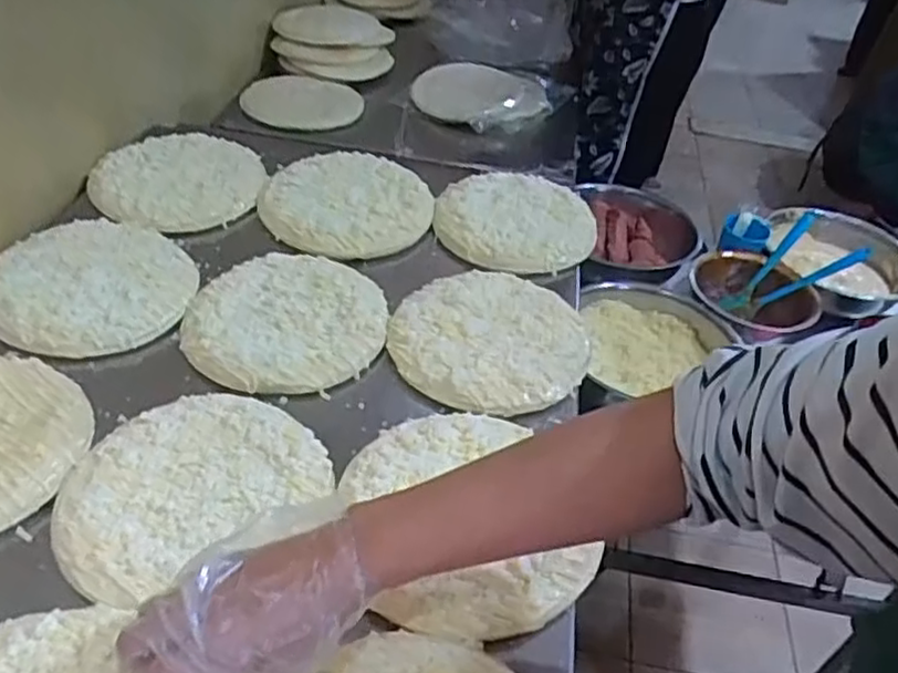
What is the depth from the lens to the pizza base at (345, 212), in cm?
92.5
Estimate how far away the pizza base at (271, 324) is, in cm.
75.2
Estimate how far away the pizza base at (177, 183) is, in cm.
92.7
